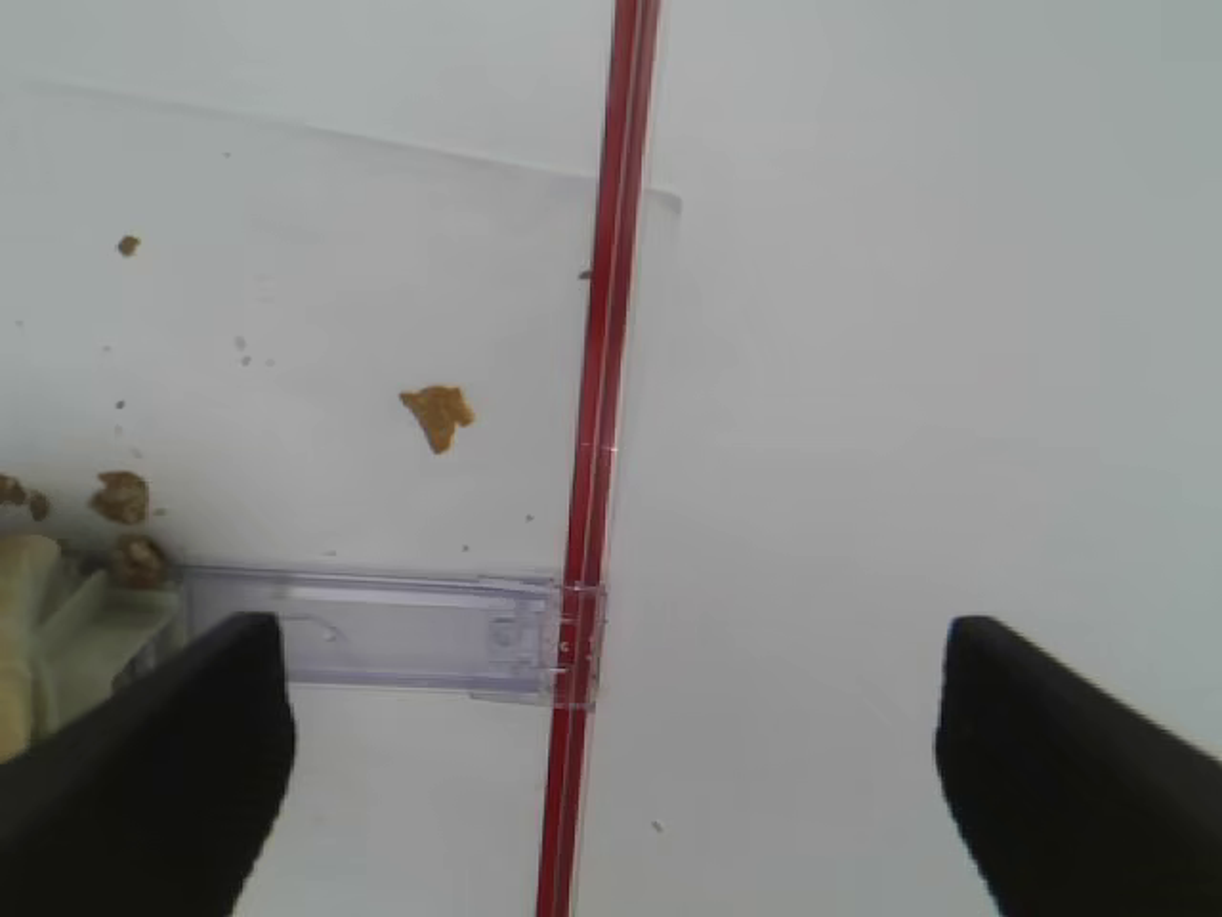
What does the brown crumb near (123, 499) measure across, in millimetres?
15 millimetres

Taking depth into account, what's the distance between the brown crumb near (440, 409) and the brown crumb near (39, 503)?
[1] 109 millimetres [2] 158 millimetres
1

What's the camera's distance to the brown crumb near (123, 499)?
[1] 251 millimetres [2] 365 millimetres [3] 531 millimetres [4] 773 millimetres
1

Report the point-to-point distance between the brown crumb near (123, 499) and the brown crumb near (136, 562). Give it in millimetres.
17 millimetres

